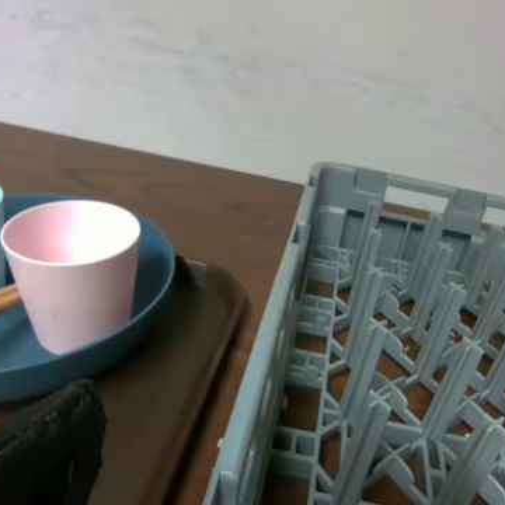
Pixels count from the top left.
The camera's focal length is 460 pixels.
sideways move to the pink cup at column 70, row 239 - Left: 17 cm.
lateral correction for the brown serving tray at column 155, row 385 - Left.
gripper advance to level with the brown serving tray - 16 cm.
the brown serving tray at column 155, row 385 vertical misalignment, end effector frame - Down: 13 cm.
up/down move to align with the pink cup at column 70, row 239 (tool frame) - Down: 5 cm.
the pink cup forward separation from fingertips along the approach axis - 21 cm.
